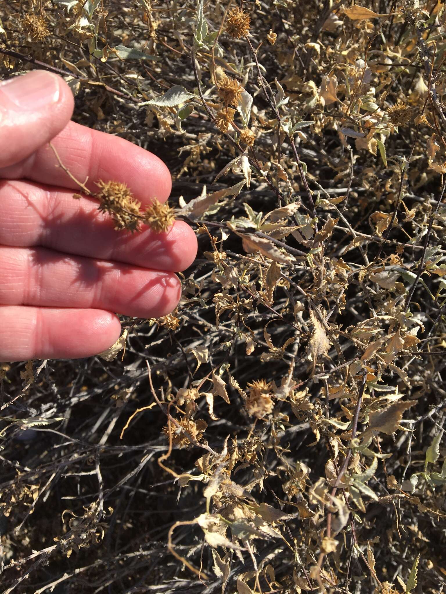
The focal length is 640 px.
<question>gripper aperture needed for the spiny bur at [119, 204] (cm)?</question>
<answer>0.9 centimetres.</answer>
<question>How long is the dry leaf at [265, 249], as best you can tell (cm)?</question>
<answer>1.9 centimetres.</answer>
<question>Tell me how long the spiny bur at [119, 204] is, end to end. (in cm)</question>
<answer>1.8 centimetres.</answer>
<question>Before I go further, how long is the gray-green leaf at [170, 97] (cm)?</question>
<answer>1.8 centimetres.</answer>
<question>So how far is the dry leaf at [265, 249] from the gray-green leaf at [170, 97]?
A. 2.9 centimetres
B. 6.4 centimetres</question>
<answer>B</answer>
